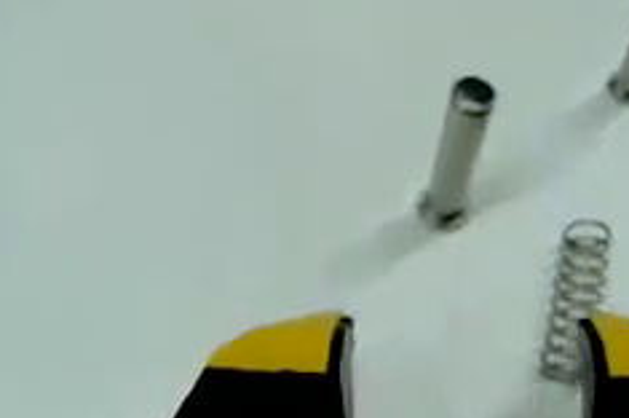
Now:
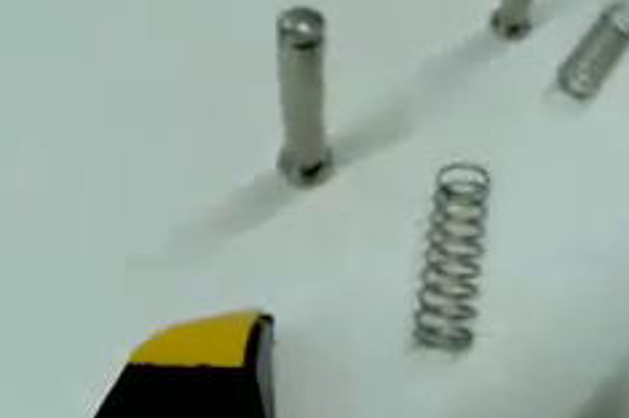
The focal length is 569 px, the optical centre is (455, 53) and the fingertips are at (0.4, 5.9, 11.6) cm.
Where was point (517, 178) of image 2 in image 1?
out of view
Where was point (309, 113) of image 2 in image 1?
[460, 168]
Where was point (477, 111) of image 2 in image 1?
[596, 170]
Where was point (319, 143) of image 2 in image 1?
[463, 192]
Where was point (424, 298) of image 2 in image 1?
[550, 339]
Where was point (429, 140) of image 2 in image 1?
[553, 195]
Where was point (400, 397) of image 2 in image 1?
out of view
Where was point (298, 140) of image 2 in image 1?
[443, 188]
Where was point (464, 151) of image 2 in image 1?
[587, 208]
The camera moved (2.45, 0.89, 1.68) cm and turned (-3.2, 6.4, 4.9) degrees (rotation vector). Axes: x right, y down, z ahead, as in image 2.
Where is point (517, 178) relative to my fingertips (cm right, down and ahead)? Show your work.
Same point in image 1: out of view, so can't triangulate
Estimated depth ≈ 17.7 cm
Right of the camera = (x - centre x) × depth / focal length = (517 - 455) × 17.7 / 569 = 1.9 cm
Down from the camera = (y - centre y) × depth / focal length = (178 - 53) × 17.7 / 569 = 3.9 cm
From the fingertips = (right, down, depth) - fingertips = (1.9, 3.9, 17.7) - (0.4, 5.9, 11.6) = (1.5, -2.0, 6.1) cm
Between the fingers? no
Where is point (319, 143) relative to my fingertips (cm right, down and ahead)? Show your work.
Same point in image 1: (463, 192)
Lens distortion: small
Corrected for the turn = (463, 192) rotated by (3.2, -6.4, -4.9) degrees = (410, 161)
Disparity in x = 410 - 319 = 91 px
Pixels from centre = 410 - 455 = -45 px
Depth = (focal length × move right - pixels from centre × move ahead) / disparity = (569 × 2.45 - (-45) × 1.68) / 91 = (1394.05 - (-75.6)) / 91 = 1469.65 / 91 = 16.2 cm
Right of the camera = (x - centre x) × depth / focal length = (319 - 455) × 16.2 / 569 = -3.9 cm
Down from the camera = (y - centre y) × depth / focal length = (143 - 53) × 16.2 / 569 = 2.6 cm
From the fingertips = (right, down, depth) - fingertips = (-3.9, 2.6, 16.2) - (0.4, 5.9, 11.6) = (-4.3, -3.3, 4.6) cm
Between the fingers? no
